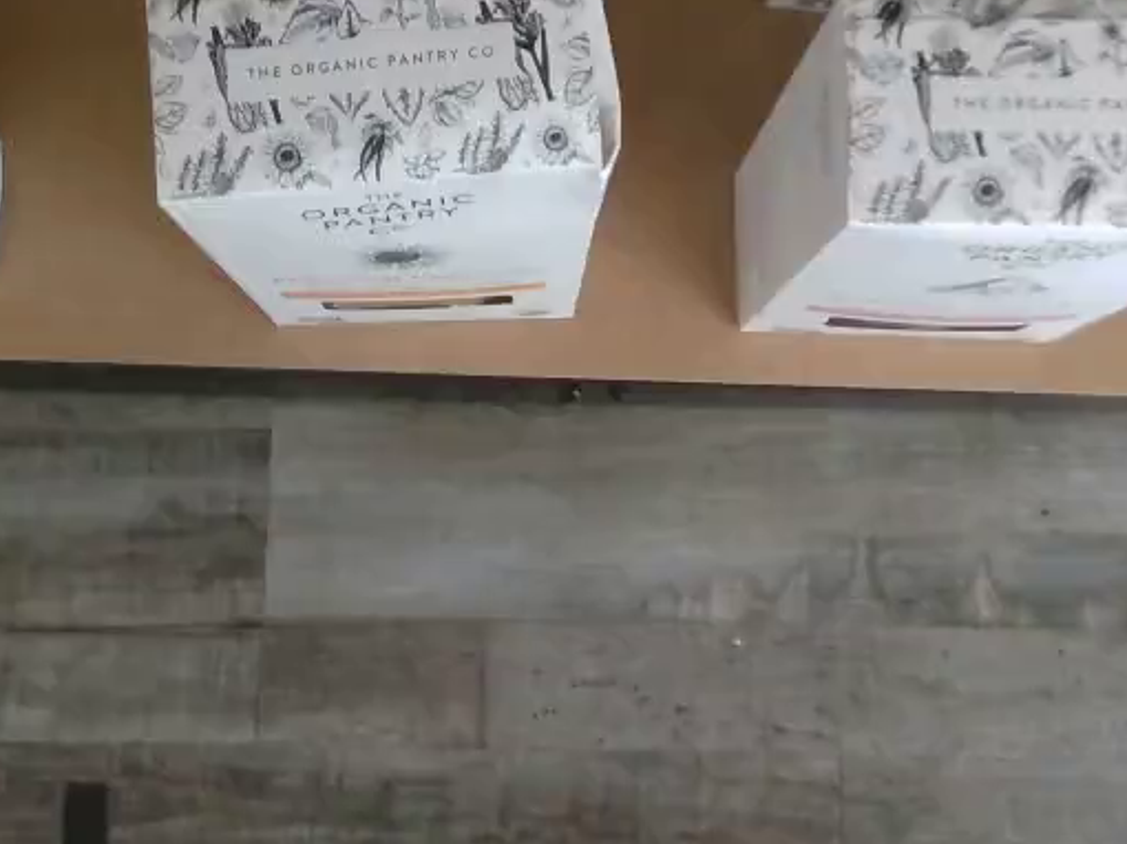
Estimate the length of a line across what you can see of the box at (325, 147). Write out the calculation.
Physical size ≈ 12.2 cm
Opposite edges: (158, 154), (618, 137)
Size in the image = √((618 − 158)² + (154 − 137)²) = 460 px
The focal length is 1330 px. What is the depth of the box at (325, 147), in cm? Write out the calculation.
Depth = focal length × physical size / size in the image = 1330 × 12.2 / 460 = 35.3 cm
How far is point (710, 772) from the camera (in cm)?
56.6
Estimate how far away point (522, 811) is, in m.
0.56
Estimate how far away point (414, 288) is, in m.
0.46
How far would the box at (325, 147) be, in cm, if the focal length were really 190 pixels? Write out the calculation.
Depth = focal length × physical size / size in the image = 190 × 12.2 / 460 = 5.0 cm
